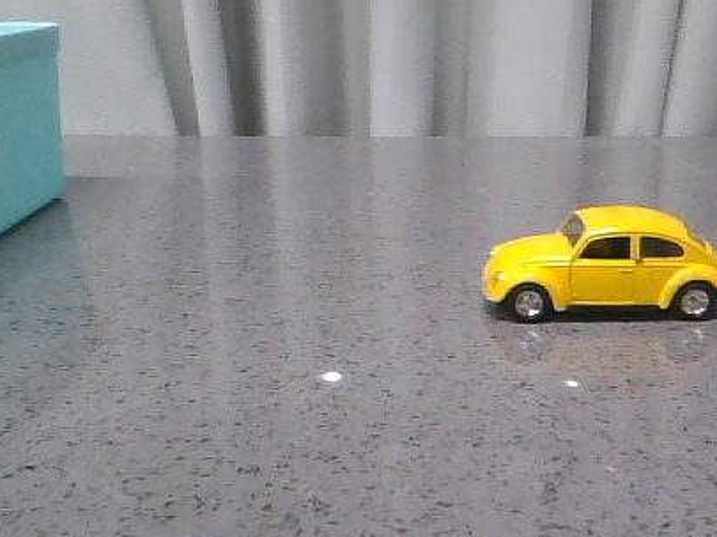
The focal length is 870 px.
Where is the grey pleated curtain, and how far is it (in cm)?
(160, 38), 78.7 cm
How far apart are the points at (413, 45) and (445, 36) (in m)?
0.09
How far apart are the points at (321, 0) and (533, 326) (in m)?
0.52
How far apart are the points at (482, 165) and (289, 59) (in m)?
0.19
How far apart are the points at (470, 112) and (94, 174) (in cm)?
33.8
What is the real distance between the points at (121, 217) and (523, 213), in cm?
35.7
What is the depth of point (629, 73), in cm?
74.0
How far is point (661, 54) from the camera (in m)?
0.73
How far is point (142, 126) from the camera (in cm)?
74.5
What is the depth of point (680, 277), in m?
0.35
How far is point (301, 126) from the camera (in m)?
0.77
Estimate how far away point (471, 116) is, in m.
0.79
